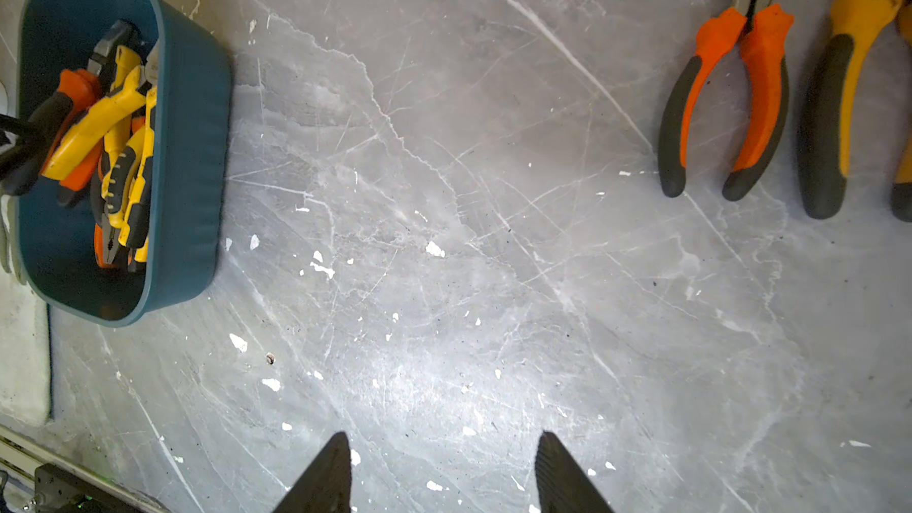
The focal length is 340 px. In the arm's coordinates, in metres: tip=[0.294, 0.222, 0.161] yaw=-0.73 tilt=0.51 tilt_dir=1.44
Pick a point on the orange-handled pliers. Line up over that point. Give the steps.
Orange-handled pliers: at (751, 159)
Spot straight below the gripper: (503, 323)
Offset right in the image ≈ 0.132 m
Offset up in the image ≈ 0.097 m
Image right, in the arm's axes = (cos(yaw), sin(yaw)) = (cos(-0.73), sin(-0.73)) = (0.745, -0.667)
Image up, in the arm's axes = (-sin(yaw), cos(yaw)) = (0.667, 0.745)
Move = offset right * image right + offset up * image up = 0.132 * (0.745, -0.667) + 0.097 * (0.667, 0.745) = (0.163, -0.016) m
Goal = tip + move = (0.294, 0.222) + (0.163, -0.016) = (0.457, 0.206) m
Distance to move = sqrt(0.163^2 + (-0.016)^2) = 0.164 m
Lined up to begin with (within 0.02 m)? 0.164 >= 0.02, so no
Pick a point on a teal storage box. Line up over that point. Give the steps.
Teal storage box: at (76, 3)
Spot straight below the gripper: (503, 323)
Offset right in the image ≈ -0.326 m
Offset up in the image ≈ 0.225 m
Image right, in the arm's axes = (cos(yaw), sin(yaw)) = (cos(-0.73), sin(-0.73)) = (0.745, -0.667)
Image up, in the arm's axes = (-sin(yaw), cos(yaw)) = (0.667, 0.745)
Move = offset right * image right + offset up * image up = -0.326 * (0.745, -0.667) + 0.225 * (0.667, 0.745) = (-0.093, 0.385) m
Goal = tip + move = (0.294, 0.222) + (-0.093, 0.385) = (0.201, 0.607) m
Distance to move = sqrt((-0.093)^2 + 0.385^2) = 0.396 m
Lined up to begin with (within 0.02 m)? 0.396 >= 0.02, so no
